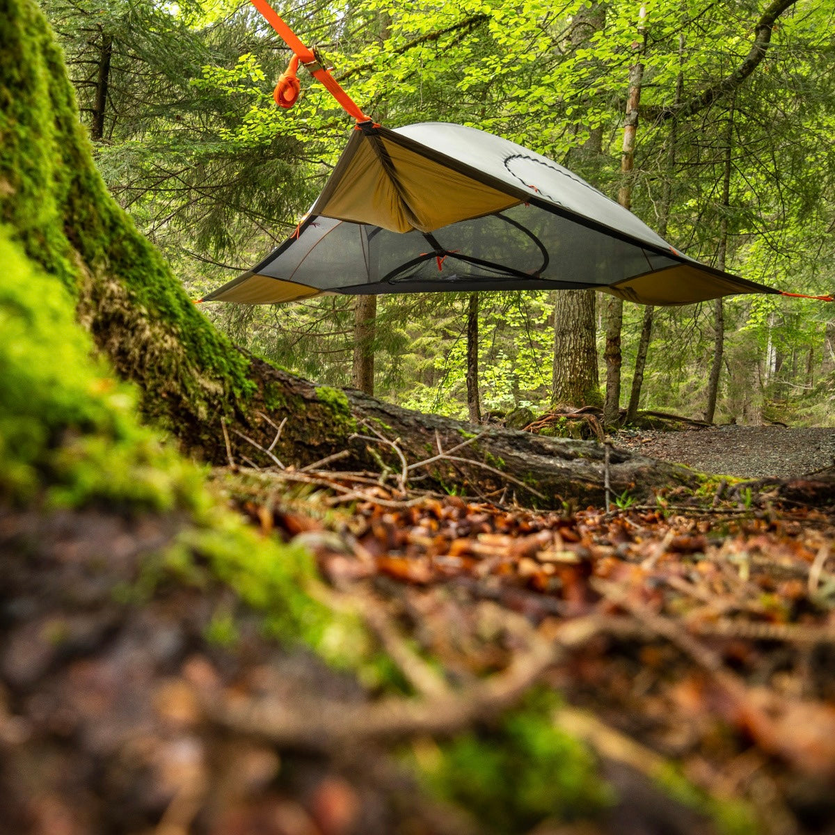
**Question:** From where this photo was taken, how far away is the small stick near (448, 451) (centimeters)?
**Answer:** Somewhere near 111.6 centimetres.

